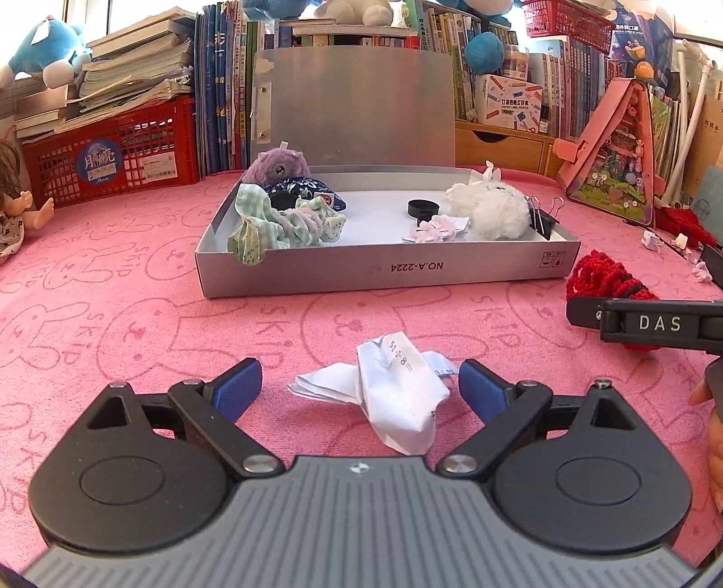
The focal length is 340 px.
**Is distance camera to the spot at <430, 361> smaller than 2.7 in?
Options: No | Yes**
No

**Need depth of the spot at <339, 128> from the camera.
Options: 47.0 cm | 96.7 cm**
47.0 cm

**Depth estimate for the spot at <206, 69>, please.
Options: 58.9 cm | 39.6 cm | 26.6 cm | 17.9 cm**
39.6 cm

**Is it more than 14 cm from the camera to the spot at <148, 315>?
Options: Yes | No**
Yes

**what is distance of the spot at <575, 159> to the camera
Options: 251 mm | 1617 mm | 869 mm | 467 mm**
467 mm

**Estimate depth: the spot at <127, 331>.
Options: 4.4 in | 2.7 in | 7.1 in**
7.1 in

